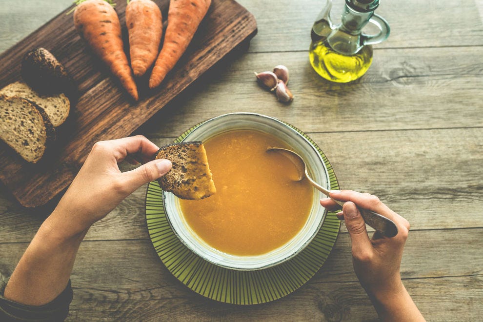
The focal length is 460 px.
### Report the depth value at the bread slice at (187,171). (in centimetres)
Around 56.3 cm

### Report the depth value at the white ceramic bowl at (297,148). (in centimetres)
Around 59.3 cm

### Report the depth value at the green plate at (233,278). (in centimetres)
Around 61.0 cm

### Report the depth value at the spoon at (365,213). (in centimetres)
Around 52.9 cm

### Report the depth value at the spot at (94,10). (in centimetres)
Around 68.7 cm

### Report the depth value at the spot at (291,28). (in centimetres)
Around 74.4 cm

